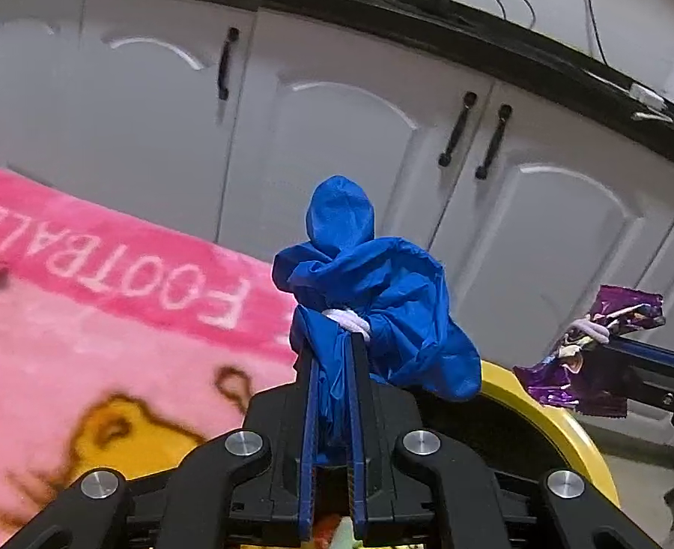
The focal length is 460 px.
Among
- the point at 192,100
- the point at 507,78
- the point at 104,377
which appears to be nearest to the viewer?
the point at 104,377

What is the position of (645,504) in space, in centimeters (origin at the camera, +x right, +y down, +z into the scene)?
(76.4, 58.3, 85.0)

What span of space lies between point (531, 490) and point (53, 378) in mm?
241

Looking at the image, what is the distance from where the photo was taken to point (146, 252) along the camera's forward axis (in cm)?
32.5

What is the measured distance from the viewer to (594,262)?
0.715 meters

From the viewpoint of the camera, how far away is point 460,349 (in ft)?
0.455

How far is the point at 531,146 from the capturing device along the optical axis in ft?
2.123

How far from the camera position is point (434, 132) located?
26.76 inches

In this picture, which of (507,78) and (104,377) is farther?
(507,78)

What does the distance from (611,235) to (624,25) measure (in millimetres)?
676

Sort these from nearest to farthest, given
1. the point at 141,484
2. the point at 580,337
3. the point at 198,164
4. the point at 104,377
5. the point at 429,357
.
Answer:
the point at 141,484, the point at 429,357, the point at 580,337, the point at 104,377, the point at 198,164

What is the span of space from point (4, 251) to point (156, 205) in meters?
0.664

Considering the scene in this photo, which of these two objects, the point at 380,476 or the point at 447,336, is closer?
the point at 380,476

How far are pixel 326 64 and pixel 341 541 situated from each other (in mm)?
646

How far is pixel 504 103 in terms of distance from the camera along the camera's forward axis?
624 millimetres

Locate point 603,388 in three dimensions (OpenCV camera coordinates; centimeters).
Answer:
(10.8, 4.8, 16.2)

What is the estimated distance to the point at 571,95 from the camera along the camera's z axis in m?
0.574

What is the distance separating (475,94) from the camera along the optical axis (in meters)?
0.629

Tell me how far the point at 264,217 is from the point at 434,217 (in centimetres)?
31.4

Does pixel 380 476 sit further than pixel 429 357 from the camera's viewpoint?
No

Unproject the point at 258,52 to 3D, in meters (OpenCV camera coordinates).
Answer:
(-0.127, -0.358, 0.681)

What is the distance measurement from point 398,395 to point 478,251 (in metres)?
0.714

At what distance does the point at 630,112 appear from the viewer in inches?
21.61
